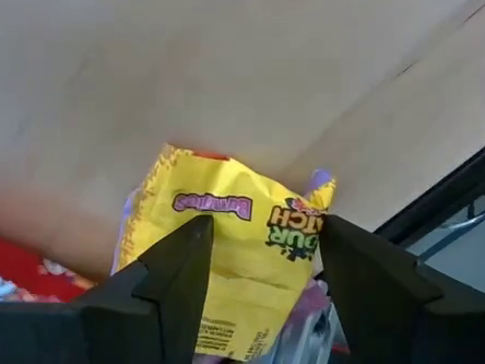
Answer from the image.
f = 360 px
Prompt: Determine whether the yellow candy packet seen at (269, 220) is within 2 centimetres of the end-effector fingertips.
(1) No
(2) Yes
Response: 2

